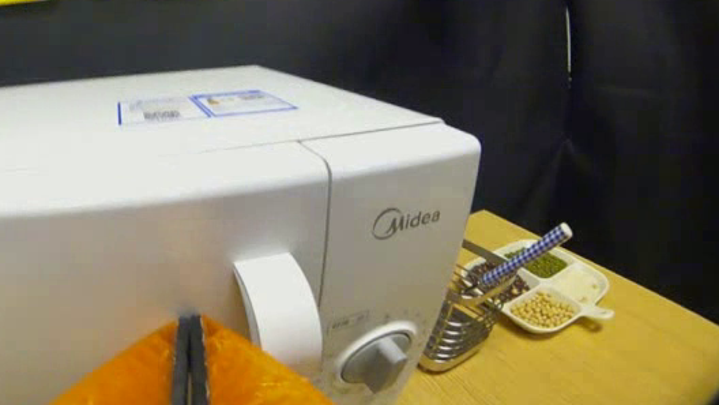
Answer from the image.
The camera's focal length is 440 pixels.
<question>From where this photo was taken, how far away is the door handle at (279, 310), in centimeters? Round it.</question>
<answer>13</answer>
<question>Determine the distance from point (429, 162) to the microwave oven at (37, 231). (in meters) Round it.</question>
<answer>0.13</answer>
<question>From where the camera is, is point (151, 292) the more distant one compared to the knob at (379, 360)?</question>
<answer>No</answer>
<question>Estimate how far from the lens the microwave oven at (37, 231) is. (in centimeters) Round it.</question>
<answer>9</answer>
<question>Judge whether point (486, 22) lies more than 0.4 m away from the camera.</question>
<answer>Yes</answer>
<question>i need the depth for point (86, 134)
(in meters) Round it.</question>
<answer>0.14</answer>
